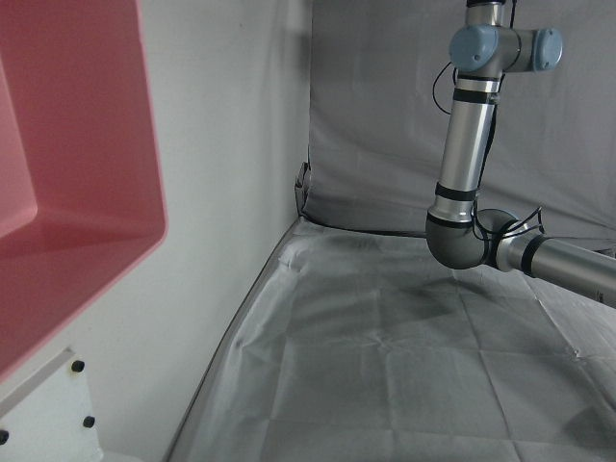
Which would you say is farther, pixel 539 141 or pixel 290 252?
pixel 539 141

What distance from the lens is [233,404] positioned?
2.272 feet

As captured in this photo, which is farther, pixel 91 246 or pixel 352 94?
pixel 352 94

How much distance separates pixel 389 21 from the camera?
1.225 metres

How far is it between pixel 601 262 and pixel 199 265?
72.1 centimetres

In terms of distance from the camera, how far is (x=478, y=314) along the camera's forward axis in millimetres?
970

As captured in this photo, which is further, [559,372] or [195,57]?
[559,372]

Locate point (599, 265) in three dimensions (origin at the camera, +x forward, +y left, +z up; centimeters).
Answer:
(81.7, -53.4, -6.3)

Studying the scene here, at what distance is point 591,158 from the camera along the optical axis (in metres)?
1.242

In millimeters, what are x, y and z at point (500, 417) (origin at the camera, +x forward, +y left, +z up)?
(709, -306, -298)

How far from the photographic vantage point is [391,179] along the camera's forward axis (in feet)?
4.539

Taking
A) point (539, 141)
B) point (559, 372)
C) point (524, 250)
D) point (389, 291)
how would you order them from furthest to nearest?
point (539, 141)
point (389, 291)
point (524, 250)
point (559, 372)

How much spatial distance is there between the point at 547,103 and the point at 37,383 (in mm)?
1316

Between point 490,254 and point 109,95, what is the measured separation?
0.840 metres

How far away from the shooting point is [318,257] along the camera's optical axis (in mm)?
1134

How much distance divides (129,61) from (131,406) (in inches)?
15.19

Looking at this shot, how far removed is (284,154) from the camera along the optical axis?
110.3 cm

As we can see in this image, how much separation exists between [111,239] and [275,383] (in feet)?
1.635

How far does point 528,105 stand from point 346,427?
3.334 feet

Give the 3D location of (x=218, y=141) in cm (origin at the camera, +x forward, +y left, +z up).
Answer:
(67.9, 14.0, 13.8)

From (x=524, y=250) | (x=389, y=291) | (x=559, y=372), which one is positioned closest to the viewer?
(x=559, y=372)

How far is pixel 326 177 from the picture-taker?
142.8 centimetres

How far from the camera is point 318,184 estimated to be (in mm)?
1433
